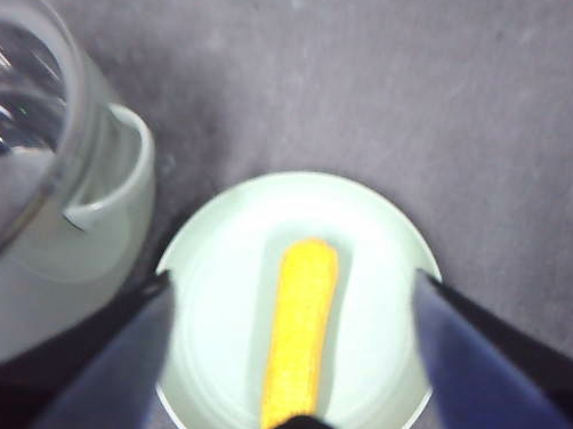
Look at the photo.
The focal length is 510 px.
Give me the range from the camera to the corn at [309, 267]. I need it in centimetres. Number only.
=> 33.6
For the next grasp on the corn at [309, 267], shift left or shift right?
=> right
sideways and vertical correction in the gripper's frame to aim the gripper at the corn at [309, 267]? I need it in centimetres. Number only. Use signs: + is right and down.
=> (1.1, 10.1)
